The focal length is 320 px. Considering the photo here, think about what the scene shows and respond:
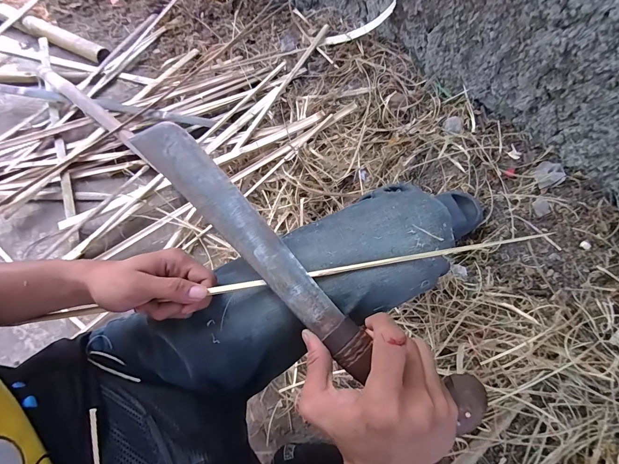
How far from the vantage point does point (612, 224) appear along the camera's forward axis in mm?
742

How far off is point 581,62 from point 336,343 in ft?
2.722

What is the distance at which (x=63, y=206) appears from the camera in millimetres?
958

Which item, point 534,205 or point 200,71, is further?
point 200,71

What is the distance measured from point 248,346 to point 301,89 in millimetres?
914

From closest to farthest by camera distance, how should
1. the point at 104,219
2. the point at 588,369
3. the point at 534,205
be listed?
1. the point at 588,369
2. the point at 534,205
3. the point at 104,219

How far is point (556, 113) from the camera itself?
0.778 meters

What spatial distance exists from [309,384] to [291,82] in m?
0.993

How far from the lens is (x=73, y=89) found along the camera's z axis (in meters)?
1.058

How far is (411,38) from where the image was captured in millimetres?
968

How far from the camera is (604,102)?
0.675 meters

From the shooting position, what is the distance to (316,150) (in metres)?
0.925

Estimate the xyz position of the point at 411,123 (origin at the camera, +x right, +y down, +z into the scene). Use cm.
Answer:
(30.5, -32.2, 95.2)

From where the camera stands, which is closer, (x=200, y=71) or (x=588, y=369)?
(x=588, y=369)

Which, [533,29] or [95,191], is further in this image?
[95,191]

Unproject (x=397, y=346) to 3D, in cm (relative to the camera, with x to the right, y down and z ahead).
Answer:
(5.7, 7.4, 20.3)

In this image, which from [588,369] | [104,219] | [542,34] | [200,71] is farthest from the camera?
[200,71]

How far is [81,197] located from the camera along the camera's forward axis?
959 millimetres

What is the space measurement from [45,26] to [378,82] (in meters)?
1.308

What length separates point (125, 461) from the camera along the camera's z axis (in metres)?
0.309

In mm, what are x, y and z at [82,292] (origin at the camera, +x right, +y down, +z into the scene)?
(-224, 61, 327)

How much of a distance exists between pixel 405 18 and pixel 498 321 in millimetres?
876

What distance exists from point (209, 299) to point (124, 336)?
160mm
